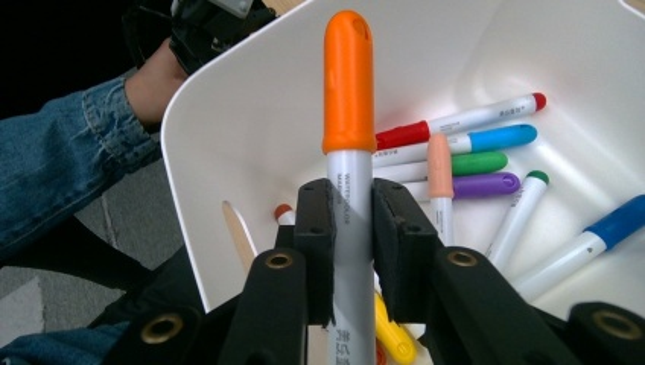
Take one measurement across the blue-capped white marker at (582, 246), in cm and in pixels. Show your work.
True size ≈ 1.5 cm
Edge pixels: (577, 238), (591, 259)
Size in the image = √((591 − 577)² + (259 − 238)²) = 25 px
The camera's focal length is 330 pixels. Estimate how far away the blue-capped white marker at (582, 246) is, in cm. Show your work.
Depth = focal length × true size ÷ size in the image = 330 × 1.5 ÷ 25 = 19.8 cm
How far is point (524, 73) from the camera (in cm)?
25.1
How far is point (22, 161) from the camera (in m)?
0.280
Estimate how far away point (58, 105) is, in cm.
28.6
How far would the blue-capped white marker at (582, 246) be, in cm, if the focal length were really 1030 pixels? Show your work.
Depth = focal length × true size ÷ size in the image = 1030 × 1.5 ÷ 25 = 61.8 cm
